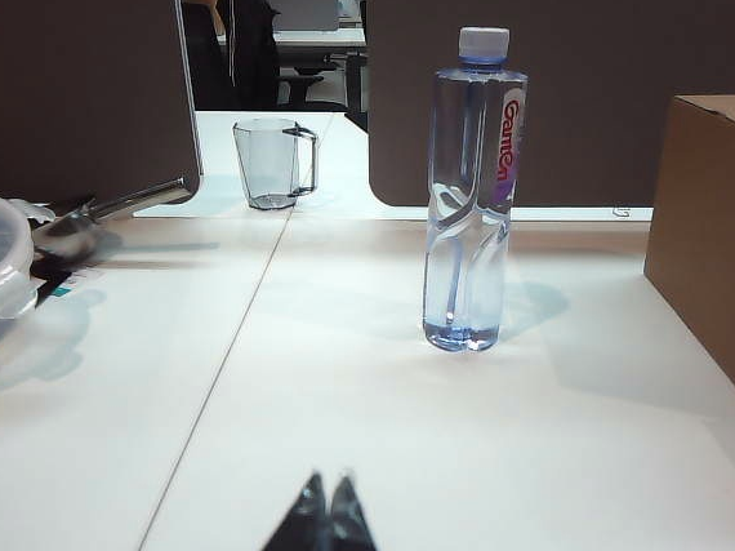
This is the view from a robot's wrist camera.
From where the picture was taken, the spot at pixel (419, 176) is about 0.69 metres away.
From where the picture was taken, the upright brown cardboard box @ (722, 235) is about 0.42 metres away.
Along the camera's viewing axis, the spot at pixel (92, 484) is 0.34 metres out.
